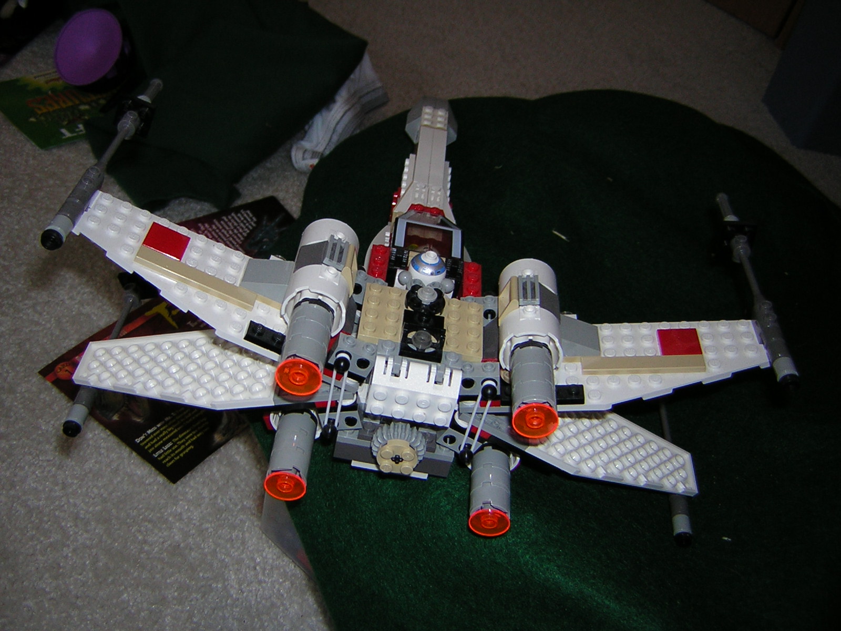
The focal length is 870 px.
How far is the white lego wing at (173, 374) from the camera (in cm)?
37.5
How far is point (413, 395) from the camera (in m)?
0.318
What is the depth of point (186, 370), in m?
0.372
